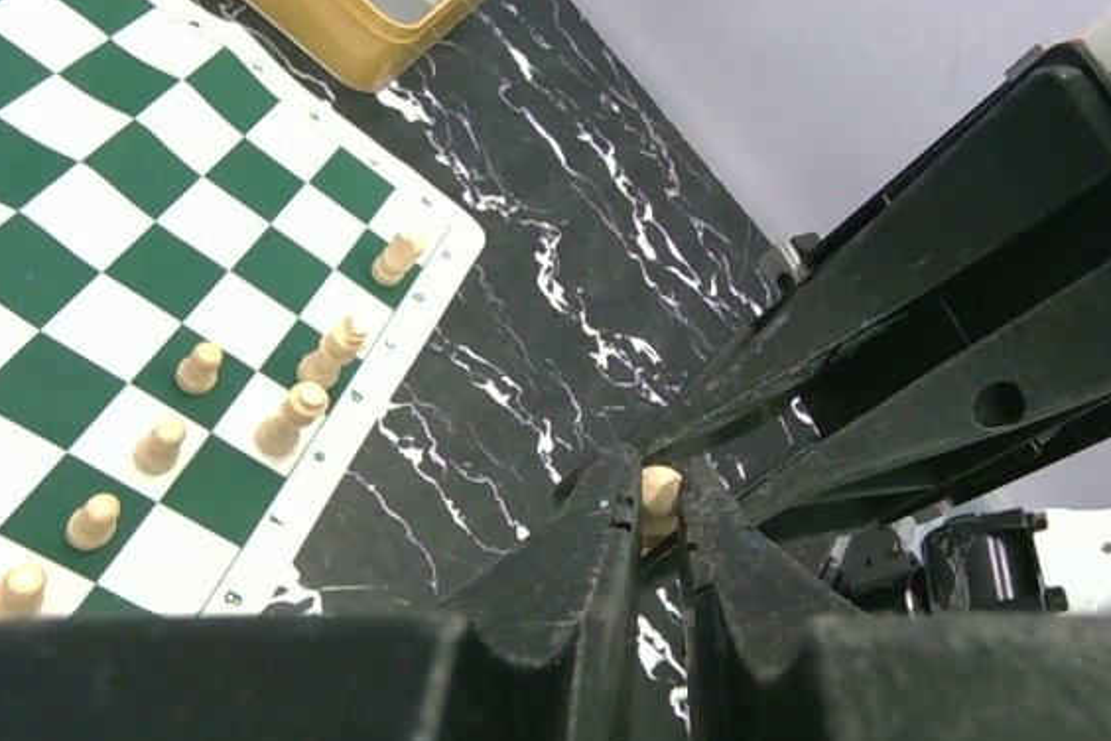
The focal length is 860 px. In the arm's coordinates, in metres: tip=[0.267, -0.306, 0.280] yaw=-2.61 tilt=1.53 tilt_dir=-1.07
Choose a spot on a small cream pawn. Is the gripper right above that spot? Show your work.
Small cream pawn: at (93, 521)
Spot straight below the gripper: (199, 736)
Offset right in the image: about -0.061 m
Offset up in the image: about 0.059 m
Image right, in the arm's axes = (cos(yaw), sin(yaw)) = (cos(-2.61), sin(-2.61)) = (-0.862, -0.507)
Image up, in the arm's axes = (-sin(yaw), cos(yaw)) = (0.507, -0.862)
Move = offset right * image right + offset up * image up = -0.061 * (-0.862, -0.507) + 0.059 * (0.507, -0.862) = (0.082, -0.020) m
Goal = tip + move = (0.267, -0.306) + (0.082, -0.020) = (0.349, -0.326) m
Length of the move = sqrt(0.082^2 + (-0.020)^2) = 0.084 m
Lined up (within 0.02 m)? 0.084 >= 0.02, so no
